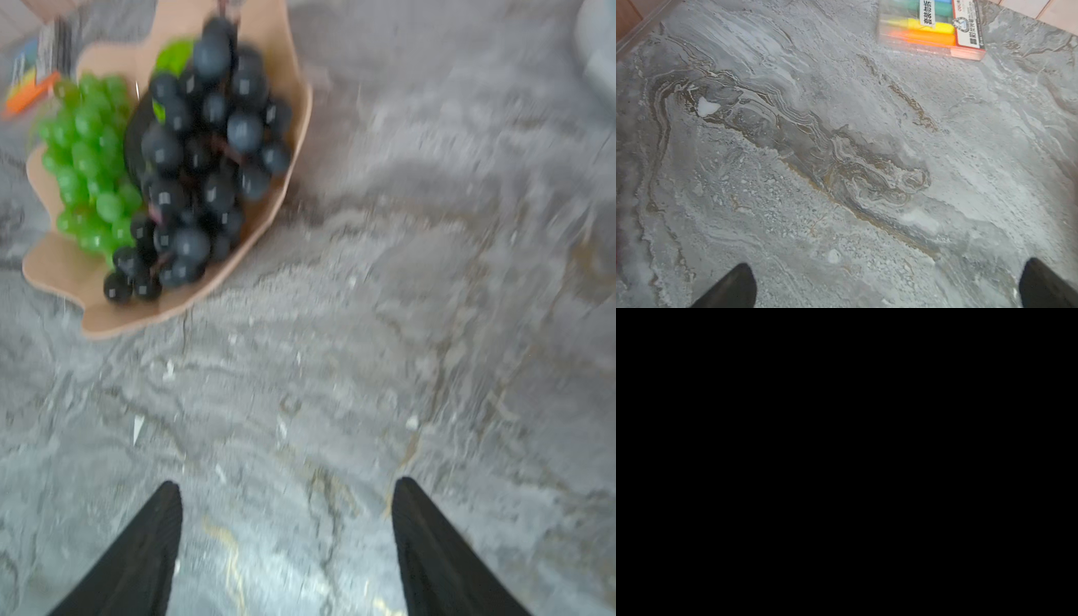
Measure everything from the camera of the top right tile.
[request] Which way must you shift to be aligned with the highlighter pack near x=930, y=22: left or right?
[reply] From what I can see, right.
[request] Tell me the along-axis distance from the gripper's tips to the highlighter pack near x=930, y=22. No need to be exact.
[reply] 29 cm forward.
